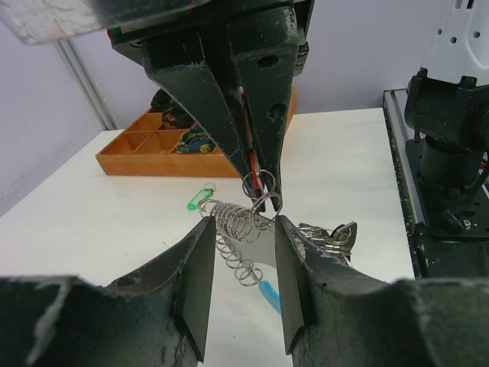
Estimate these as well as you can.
Measure the sideways offset of the green tag from the jaws. Answer: Close to 65 millimeters left.
